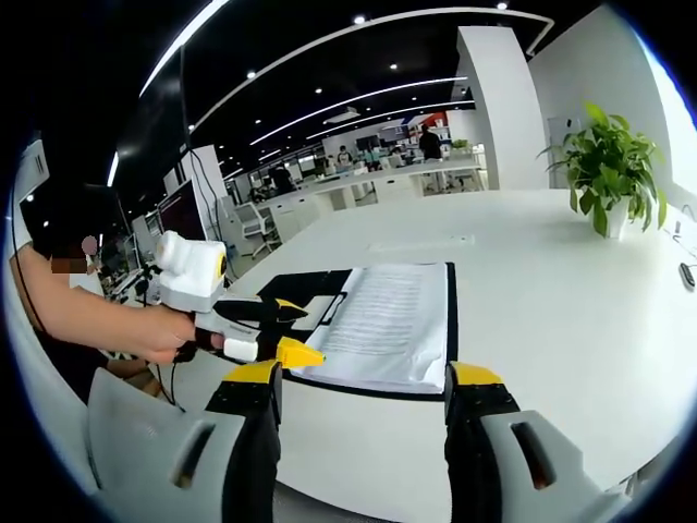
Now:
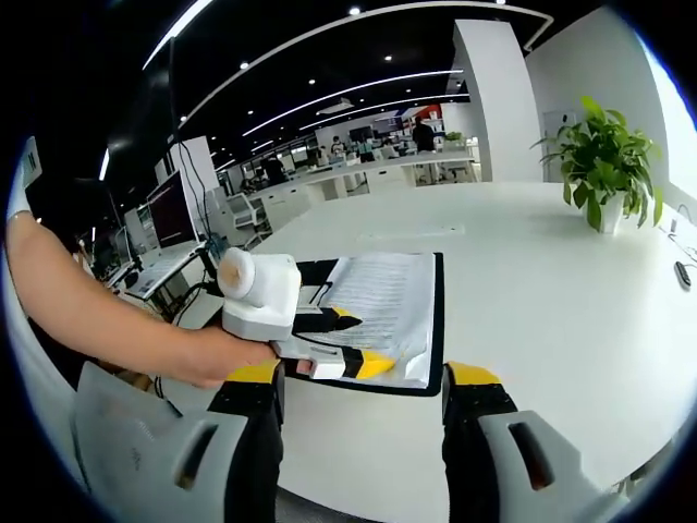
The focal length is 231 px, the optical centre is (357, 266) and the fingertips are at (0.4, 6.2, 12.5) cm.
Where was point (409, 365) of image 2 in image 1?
[425, 371]
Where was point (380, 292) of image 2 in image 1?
[395, 301]
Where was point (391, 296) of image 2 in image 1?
[406, 305]
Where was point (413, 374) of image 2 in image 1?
[429, 379]
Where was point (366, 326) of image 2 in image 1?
[382, 334]
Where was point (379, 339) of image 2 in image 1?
[395, 346]
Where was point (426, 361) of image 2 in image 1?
[441, 366]
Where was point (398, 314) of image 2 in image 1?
[412, 322]
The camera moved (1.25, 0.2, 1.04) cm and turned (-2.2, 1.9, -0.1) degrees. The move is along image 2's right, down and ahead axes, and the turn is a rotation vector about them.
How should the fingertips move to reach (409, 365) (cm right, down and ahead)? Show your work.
Match in image 1: (425, 371)
Lens distortion: small
Without the rotation = (425, 371) rotated by (2.2, -1.9, 0.1) degrees = (416, 360)
Parallax in x = 416 − 409 = 7 px, too small to triangulate
Depth by eye ≈ 24.0 cm
Right of the camera ≈ 5.9 cm
Down from the camera ≈ 11.2 cm
Offset = (right, down, depth) − fingertips = (5.9, 11.2, 24.0) − (0.4, 6.2, 12.5) = (5.5, 5.0, 11.5) cm
If I closed now, would that point be between the fingertips? no
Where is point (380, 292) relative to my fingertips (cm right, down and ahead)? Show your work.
Match in image 1: (395, 301)
Lens distortion: small
Without the rotation = (395, 301) rotated by (2.2, -1.9, 0.1) degrees = (387, 292)
Parallax in x = 387 − 380 = 7 px, too small to triangulate
Depth by eye ≈ 38.3 cm
Right of the camera = (x − centre x) × depth ÷ focal length = (380 − 357) × 38.3 ÷ 231 = 3.8 cm
Down from the camera = (y − centre y) × depth ÷ focal length = (292 − 266) × 38.3 ÷ 231 = 4.3 cm
Offset = (right, down, depth) − fingertips = (3.8, 4.3, 38.3) − (0.4, 6.2, 12.5) = (3.4, -1.9, 25.8) cm
If I closed now, would that point be between the fingertips? no
